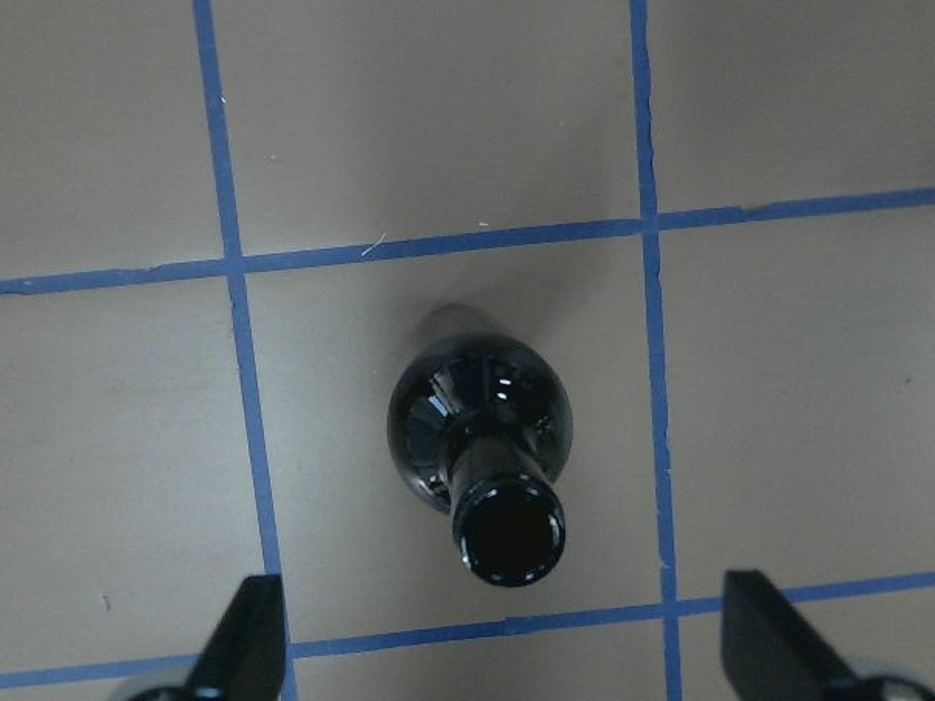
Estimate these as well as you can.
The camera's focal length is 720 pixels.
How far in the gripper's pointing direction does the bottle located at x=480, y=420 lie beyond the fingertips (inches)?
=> 3.4
